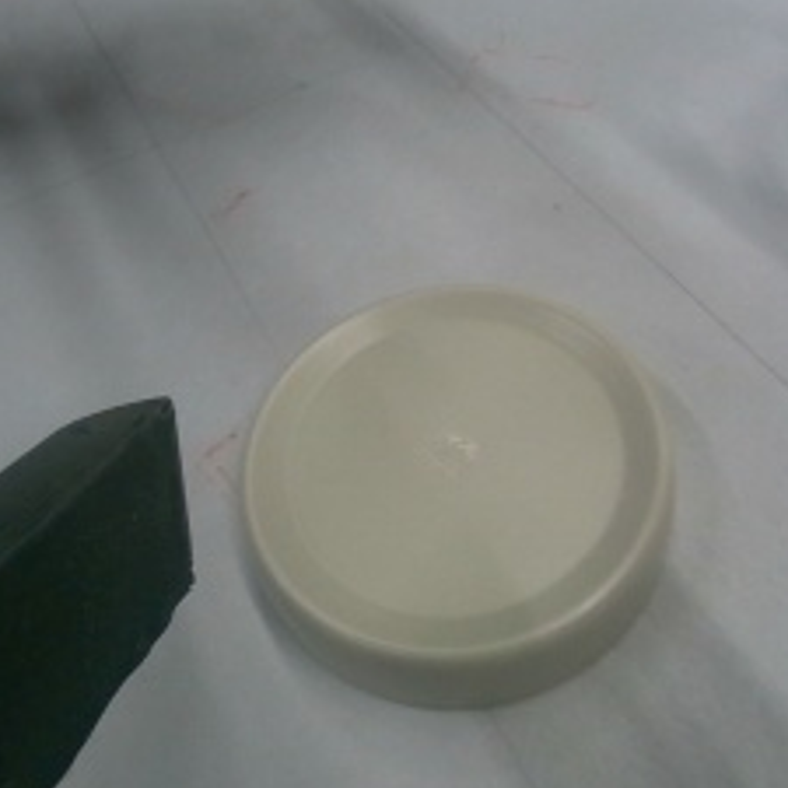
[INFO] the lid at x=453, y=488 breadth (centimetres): 8
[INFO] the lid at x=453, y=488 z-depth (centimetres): 14
